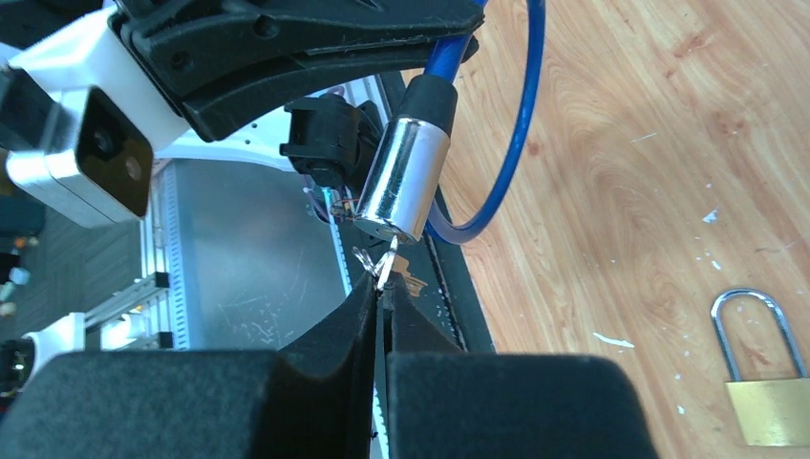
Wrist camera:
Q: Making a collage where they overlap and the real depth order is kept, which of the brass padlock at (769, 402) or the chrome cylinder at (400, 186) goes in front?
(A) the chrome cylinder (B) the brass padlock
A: (A) the chrome cylinder
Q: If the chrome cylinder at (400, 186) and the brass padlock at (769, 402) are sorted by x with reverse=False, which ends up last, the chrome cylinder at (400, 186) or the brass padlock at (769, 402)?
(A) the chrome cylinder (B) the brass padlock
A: (B) the brass padlock
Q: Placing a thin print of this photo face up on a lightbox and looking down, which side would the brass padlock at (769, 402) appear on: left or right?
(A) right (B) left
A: (A) right
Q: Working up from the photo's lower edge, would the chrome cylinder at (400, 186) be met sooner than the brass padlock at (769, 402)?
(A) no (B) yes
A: (A) no
